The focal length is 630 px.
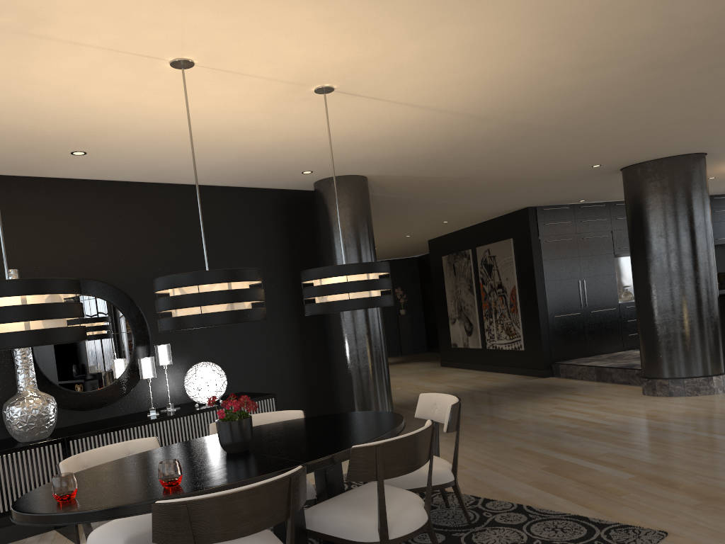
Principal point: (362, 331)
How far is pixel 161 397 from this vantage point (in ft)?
17.9

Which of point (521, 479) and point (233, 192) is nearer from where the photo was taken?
point (521, 479)

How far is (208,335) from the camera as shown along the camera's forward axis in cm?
577

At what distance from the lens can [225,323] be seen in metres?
2.91

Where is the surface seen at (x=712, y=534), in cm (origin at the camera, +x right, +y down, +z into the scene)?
(188, 109, 336)

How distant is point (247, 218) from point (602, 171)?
4.34m

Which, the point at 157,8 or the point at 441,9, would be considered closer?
the point at 157,8

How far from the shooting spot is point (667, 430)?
18.8ft

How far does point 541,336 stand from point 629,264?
9.08 ft

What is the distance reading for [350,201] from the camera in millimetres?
6109

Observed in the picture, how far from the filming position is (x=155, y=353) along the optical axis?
5.43 metres

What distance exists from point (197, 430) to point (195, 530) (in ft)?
9.22

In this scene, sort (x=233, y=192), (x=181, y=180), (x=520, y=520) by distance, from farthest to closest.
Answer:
(x=233, y=192)
(x=181, y=180)
(x=520, y=520)

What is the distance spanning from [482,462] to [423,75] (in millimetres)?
3179

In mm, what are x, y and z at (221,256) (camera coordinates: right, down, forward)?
(-1327, -716, 5900)

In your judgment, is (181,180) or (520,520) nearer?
(520,520)

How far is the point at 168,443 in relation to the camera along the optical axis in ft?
15.9

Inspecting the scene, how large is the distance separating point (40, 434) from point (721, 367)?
6947 mm

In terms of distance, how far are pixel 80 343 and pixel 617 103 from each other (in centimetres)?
456

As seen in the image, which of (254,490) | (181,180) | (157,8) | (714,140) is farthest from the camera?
(714,140)

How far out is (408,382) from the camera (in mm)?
11362

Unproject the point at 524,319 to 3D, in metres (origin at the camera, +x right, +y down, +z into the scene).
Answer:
(2.69, -0.20, 10.33)

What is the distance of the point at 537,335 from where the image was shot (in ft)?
33.0
